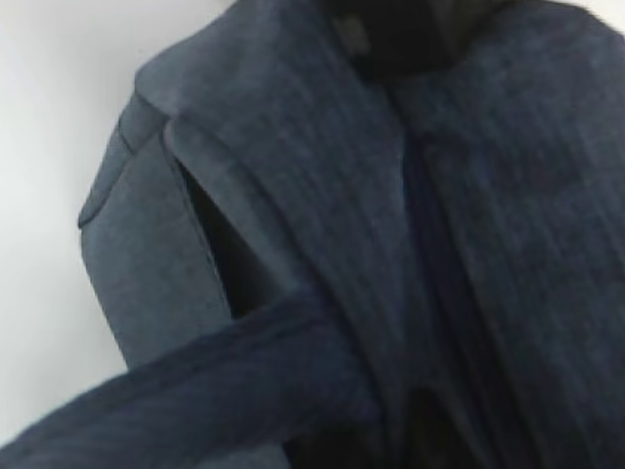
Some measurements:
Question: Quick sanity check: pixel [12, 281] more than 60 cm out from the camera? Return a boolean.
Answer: False

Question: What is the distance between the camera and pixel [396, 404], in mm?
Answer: 107 mm from the camera.

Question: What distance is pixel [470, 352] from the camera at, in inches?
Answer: I'd say 4.3 in.

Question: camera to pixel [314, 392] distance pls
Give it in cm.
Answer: 10.7 cm or so.

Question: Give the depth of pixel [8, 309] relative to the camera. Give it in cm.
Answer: I'd estimate 27.4 cm.

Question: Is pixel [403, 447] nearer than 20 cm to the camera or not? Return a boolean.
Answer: True

